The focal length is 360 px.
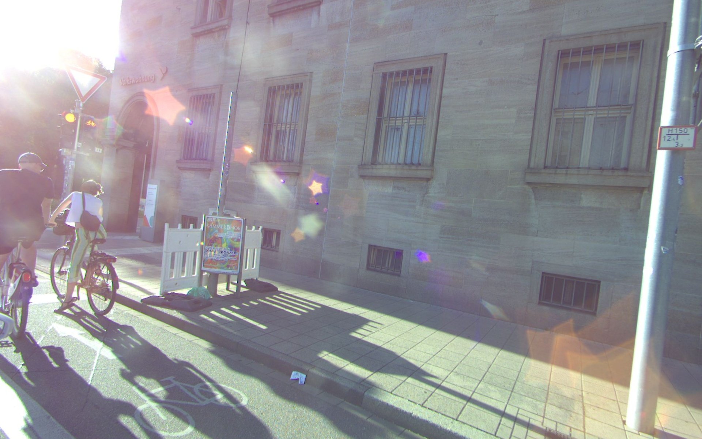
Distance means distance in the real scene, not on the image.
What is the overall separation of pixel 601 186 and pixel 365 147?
4417mm

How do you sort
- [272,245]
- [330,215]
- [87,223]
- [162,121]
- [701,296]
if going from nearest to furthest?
1. [87,223]
2. [701,296]
3. [330,215]
4. [272,245]
5. [162,121]

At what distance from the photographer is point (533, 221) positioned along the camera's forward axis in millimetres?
6158

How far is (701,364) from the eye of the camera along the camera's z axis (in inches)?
195

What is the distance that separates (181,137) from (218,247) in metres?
7.23

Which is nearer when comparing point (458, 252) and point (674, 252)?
point (674, 252)

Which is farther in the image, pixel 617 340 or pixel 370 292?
pixel 370 292

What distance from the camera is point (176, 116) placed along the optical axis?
11.7 metres

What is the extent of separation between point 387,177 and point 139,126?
1144 centimetres

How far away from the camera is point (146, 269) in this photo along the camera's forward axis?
7.79 metres

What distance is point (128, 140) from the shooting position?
13.9 m

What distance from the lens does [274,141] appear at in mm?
9824

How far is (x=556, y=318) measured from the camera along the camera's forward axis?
5897 millimetres

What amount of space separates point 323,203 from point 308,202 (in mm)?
438

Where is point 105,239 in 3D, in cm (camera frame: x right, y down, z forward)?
(-333, 13, 487)

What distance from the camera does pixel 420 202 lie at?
722 cm

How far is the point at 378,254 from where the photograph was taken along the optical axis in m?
7.86

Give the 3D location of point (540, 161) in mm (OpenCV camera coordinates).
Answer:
(3194, -1106, 6135)

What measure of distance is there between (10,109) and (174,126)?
102 feet

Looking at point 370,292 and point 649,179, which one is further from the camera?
point 370,292

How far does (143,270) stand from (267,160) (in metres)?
3.98

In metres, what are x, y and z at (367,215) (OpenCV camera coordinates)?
(0.32, -0.29, 7.83)

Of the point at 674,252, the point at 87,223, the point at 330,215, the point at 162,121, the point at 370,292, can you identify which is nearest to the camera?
the point at 674,252
